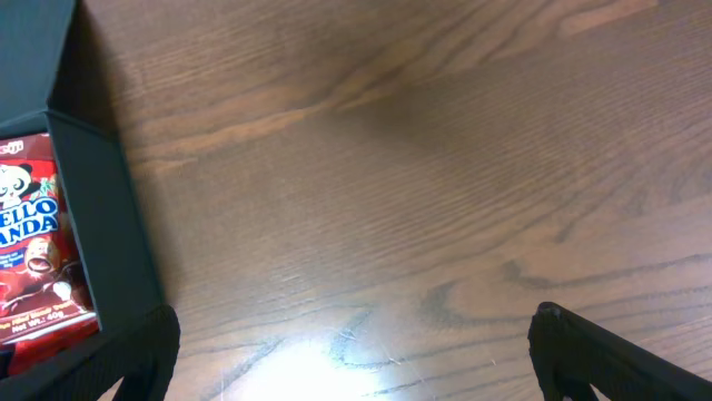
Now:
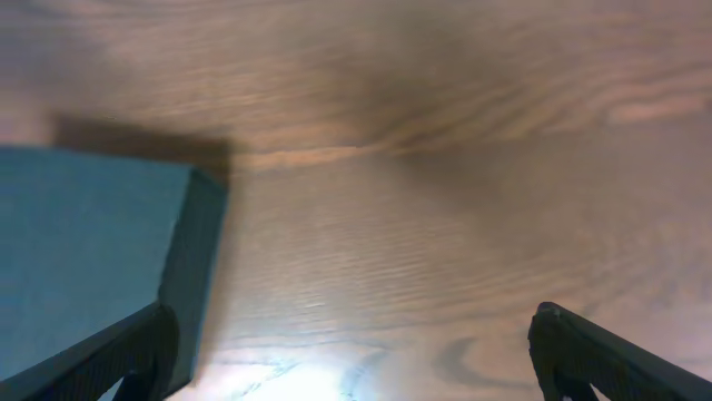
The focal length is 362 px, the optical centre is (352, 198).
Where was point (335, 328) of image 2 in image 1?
[315, 296]
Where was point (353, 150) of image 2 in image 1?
[303, 112]
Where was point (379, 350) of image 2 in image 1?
[364, 309]
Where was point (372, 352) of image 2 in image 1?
[356, 313]
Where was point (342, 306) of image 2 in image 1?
[318, 274]
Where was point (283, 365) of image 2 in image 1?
[269, 343]
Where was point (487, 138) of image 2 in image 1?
[440, 75]
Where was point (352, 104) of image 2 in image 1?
[293, 63]
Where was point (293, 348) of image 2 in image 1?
[276, 323]
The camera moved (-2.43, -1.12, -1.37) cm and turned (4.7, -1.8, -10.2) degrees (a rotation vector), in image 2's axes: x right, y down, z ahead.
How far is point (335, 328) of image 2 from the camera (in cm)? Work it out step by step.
Same point in image 1: (315, 296)
Lens distortion: small
Without the rotation = (315, 296) rotated by (-4.7, 1.8, 10.2) degrees = (306, 321)
Parallax in x = 306 − 335 = -29 px
Pixels from centre = 306 − 352 = -46 px
Depth = (focal length × move right − pixels from centre × move ahead) / parallax = (362 × (-2.43) − (-46) × (-1.37)) / (-29) = (-879.66 − 63.02) / (-29) = -942.68 / (-29) = 32.5 cm
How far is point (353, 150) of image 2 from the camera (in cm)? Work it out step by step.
Same point in image 1: (303, 112)
Lens distortion: small
Without the rotation = (303, 112) rotated by (-4.7, 1.8, 10.2) degrees = (328, 137)
Parallax in x = 328 − 353 = -25 px
Pixels from centre = 328 − 352 = -24 px
Depth = (focal length × move right − pixels from centre × move ahead) / parallax = (362 × (-2.43) − (-24) × (-1.37)) / (-25) = (-879.66 − 32.88) / (-25) = -912.54 / (-25) = 36.5 cm
